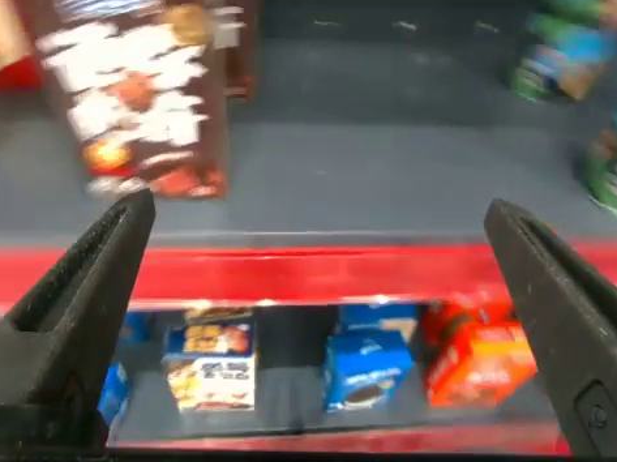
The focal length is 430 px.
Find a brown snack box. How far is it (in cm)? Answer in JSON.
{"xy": [133, 68], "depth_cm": 22.6}
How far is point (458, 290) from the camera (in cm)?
29.9
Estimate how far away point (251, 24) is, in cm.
34.6
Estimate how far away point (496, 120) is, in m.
0.384
